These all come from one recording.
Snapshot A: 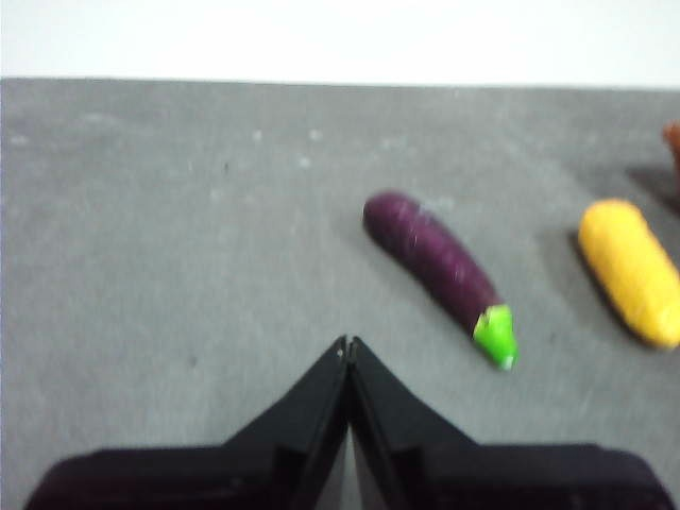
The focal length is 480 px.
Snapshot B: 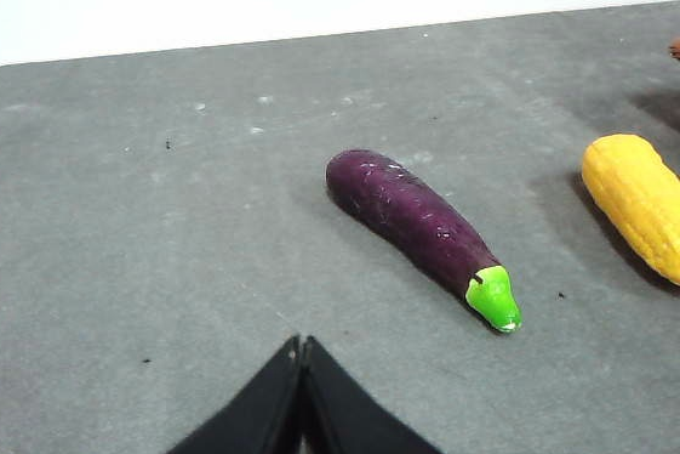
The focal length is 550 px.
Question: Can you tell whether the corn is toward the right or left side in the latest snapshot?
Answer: right

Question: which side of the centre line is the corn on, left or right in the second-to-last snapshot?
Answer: right

